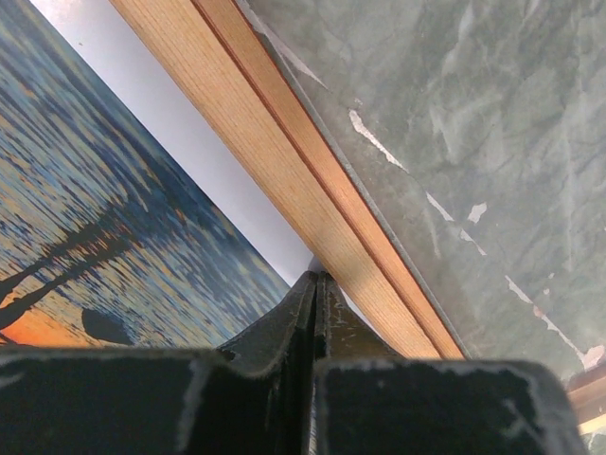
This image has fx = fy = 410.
Camera-wise, pixel (464, 287) or pixel (593, 348), which is closer? Format: JSON
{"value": "pixel (464, 287)"}
Do you think pixel (123, 28) or pixel (25, 259) is closer to the camera? Format: JSON
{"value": "pixel (123, 28)"}
closer to camera: pixel (170, 178) or pixel (41, 332)? Format: JSON
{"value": "pixel (170, 178)"}
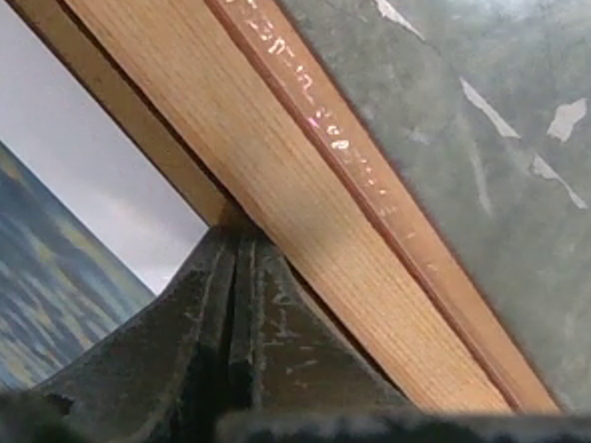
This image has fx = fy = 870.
Camera-wise, pixel (215, 113) or pixel (447, 227), which is closer? Format: JSON
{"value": "pixel (215, 113)"}
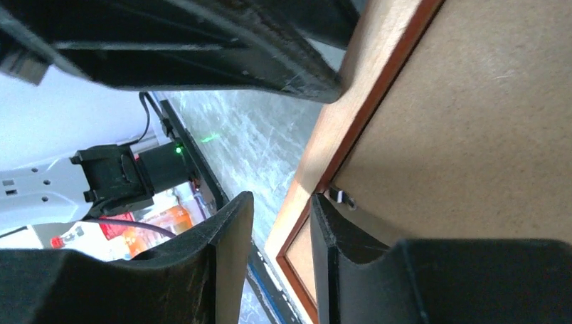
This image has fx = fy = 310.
Camera-wise, pixel (499, 87) or pixel (243, 215), which is closer? Format: JSON
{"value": "pixel (499, 87)"}
